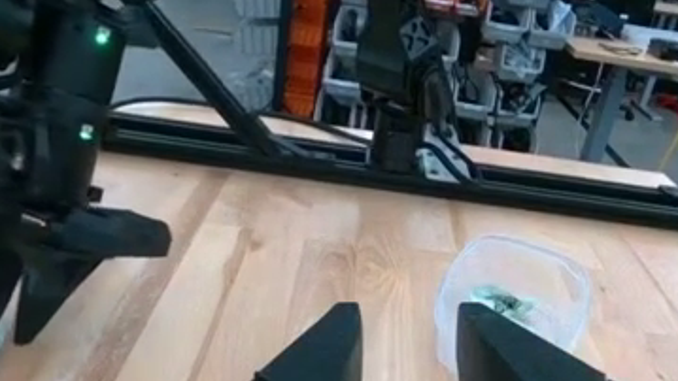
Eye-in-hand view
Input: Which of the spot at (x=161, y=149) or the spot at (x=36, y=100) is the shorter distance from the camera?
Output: the spot at (x=36, y=100)
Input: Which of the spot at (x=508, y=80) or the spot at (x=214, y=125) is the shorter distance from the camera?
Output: the spot at (x=214, y=125)
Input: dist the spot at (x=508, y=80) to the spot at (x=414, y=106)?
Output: roughly 168.1 centimeters
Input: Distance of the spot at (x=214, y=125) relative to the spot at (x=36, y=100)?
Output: roughly 36.8 centimeters
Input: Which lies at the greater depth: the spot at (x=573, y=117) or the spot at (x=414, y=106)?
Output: the spot at (x=573, y=117)
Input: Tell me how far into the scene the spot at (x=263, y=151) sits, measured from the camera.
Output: roughly 65.7 centimeters
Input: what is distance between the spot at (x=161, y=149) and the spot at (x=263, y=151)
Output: roughly 11.0 centimeters
